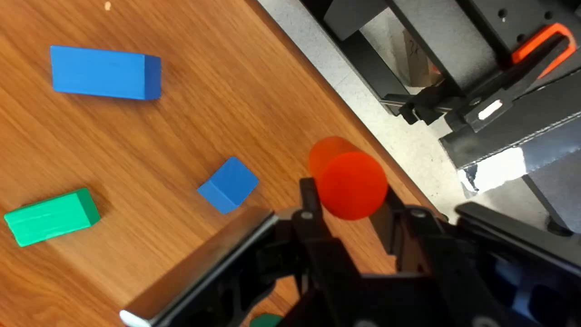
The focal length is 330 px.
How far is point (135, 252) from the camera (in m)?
0.267
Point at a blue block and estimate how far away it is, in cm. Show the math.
Position in the image: (115, 74)
Edge pixels: (103, 95), (107, 51)
Span in the image = √((107 − 103)² + (95 − 51)²) = 44 px
Real span ≈ 2.9 cm
Distance = focal length × real span / span in the image = 330 × 2.9 / 44 = 21.8 cm
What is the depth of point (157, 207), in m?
0.259
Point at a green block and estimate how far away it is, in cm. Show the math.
Position in the image: (65, 214)
Edge pixels: (46, 199), (57, 235)
Span in the image = √((57 − 46)² + (235 − 199)²) = 38 px
Real span ≈ 2.8 cm
Distance = focal length × real span / span in the image = 330 × 2.8 / 38 = 24.3 cm
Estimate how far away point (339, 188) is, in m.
0.151
